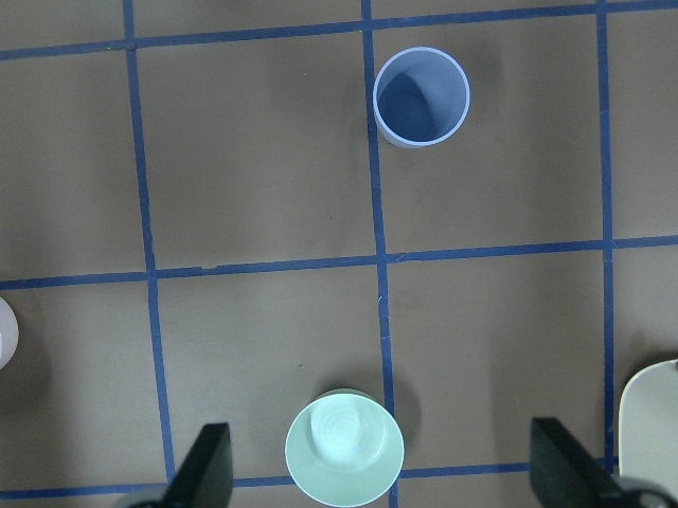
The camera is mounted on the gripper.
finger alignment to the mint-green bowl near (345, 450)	Left: 0.008m, then down: 0.198m
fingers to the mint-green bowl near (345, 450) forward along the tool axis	0.359m
